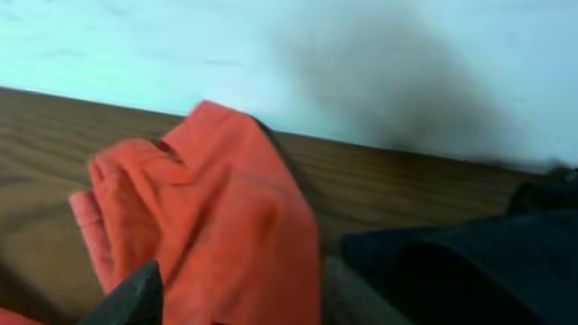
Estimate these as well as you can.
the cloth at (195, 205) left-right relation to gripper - Left
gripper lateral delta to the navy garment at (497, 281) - 8 cm right
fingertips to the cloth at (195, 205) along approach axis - 10 cm
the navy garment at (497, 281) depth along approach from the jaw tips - 1 cm
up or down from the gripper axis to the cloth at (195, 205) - Down
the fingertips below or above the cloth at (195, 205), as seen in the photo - Below
